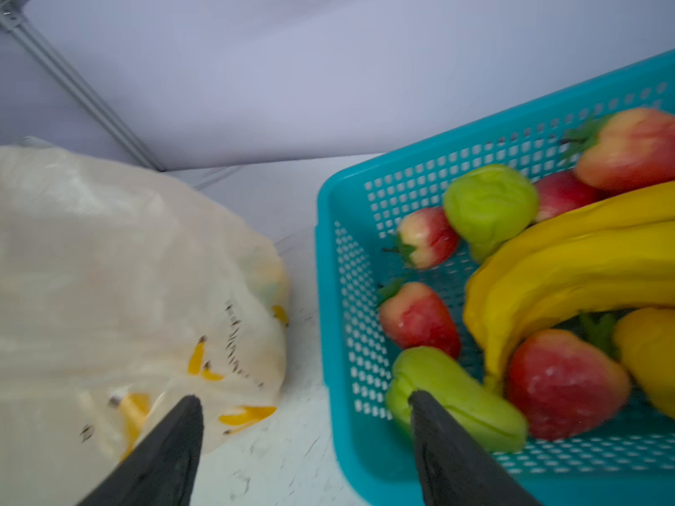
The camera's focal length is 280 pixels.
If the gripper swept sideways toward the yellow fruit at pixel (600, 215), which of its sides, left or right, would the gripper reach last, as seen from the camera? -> right
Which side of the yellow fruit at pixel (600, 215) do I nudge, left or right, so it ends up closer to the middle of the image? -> right
